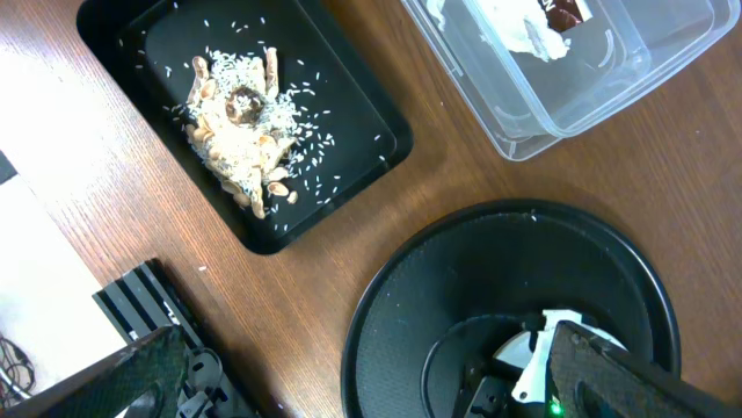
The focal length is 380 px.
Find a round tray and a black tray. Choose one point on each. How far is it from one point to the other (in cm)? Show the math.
Round tray: pixel (516, 256), depth ≈ 40.1 cm
Black tray: pixel (124, 27), depth ≈ 35.6 cm
Difference across the image ≈ 45.0 cm
Depth difference = 40.1 - 35.6 = 4.5 cm
Total distance = √(difference across the image² + depth difference²) = √(45.0² + 4.5²) = 45.2 cm
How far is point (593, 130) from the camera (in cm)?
40.3
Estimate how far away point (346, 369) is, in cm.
38.6
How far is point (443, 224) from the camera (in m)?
0.387
